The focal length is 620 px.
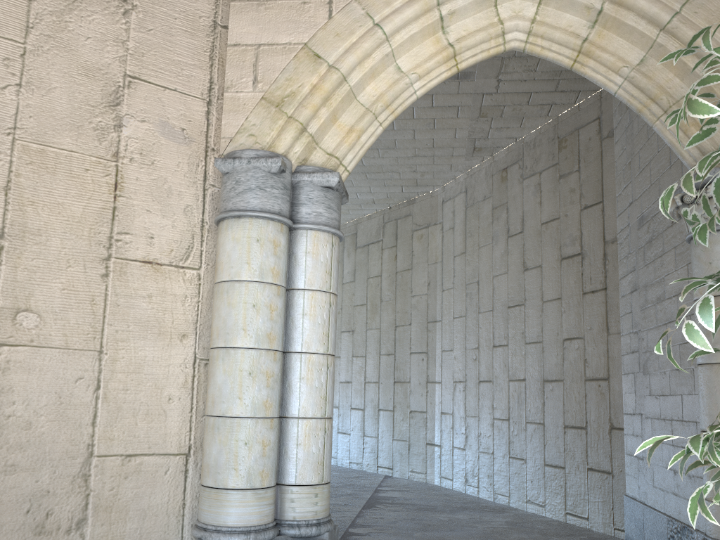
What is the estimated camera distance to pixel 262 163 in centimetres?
221

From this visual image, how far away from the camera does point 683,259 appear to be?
3.36 m

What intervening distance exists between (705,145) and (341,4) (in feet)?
4.71

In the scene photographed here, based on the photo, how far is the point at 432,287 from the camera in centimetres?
717

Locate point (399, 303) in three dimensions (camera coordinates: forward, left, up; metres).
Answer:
(7.63, -0.49, -0.05)

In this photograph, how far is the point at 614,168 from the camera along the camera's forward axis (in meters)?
4.67

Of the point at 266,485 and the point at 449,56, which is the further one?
the point at 449,56

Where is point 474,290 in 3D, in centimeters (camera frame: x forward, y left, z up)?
(634, -117, 9)

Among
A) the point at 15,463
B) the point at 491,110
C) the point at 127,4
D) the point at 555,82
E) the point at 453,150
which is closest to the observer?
the point at 15,463

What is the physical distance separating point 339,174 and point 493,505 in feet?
13.5

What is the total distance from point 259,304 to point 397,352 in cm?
549

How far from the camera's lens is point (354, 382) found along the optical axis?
27.0ft

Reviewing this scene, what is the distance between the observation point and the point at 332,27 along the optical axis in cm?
233

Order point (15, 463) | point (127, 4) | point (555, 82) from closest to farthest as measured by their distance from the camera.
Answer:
point (15, 463) → point (127, 4) → point (555, 82)

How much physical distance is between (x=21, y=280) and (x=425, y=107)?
3962 mm

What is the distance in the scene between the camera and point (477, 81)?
480 cm

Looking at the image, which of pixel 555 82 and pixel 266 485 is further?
pixel 555 82

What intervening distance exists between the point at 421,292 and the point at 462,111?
2.52 m

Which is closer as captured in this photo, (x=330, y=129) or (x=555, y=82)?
(x=330, y=129)

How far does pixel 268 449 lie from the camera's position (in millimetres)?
2116

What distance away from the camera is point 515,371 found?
18.3ft

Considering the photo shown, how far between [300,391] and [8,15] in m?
1.60

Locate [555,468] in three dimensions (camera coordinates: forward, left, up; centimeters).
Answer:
(498, -156, -136)
